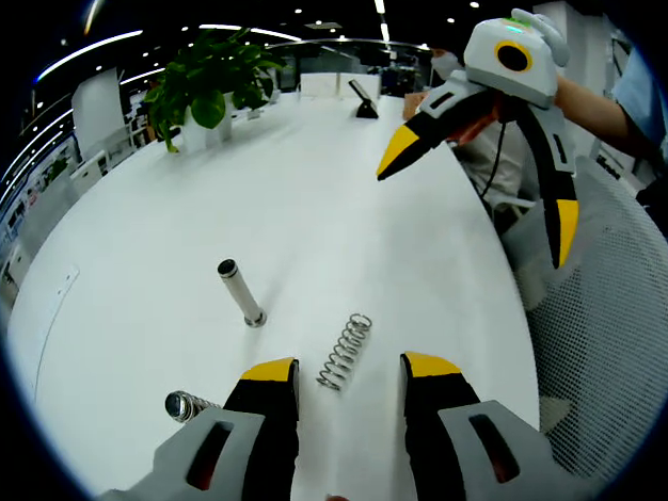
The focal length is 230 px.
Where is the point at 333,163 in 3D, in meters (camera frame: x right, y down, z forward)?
(-0.002, -0.140, 0.348)

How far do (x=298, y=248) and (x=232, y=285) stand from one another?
3.79 inches

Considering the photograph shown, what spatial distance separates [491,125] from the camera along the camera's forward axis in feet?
1.739

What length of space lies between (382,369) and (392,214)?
0.170 meters

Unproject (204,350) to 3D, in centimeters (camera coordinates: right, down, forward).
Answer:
(-9.6, 7.2, 13.5)

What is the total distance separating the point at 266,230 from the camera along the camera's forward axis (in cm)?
22.8

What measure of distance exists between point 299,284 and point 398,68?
4.945 metres

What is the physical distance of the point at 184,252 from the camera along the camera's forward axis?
206 millimetres

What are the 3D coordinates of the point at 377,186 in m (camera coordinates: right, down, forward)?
(0.058, -0.088, 0.295)

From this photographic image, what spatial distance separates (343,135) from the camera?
467mm

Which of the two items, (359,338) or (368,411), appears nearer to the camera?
(368,411)

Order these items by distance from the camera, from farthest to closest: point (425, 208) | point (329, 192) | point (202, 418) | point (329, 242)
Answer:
point (329, 192) → point (425, 208) → point (329, 242) → point (202, 418)

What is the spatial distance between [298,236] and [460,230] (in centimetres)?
17.9

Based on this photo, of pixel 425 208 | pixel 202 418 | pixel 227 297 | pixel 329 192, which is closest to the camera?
pixel 202 418

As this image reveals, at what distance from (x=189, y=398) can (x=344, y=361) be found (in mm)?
97

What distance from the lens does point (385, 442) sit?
0.094 m

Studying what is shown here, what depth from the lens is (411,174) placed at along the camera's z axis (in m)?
0.328

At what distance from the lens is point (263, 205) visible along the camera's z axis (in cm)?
26.3

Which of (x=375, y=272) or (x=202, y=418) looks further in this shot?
(x=375, y=272)

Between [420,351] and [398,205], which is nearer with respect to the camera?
[420,351]

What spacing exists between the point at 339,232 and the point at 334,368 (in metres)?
0.132

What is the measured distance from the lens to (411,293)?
172 millimetres

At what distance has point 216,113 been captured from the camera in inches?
13.95
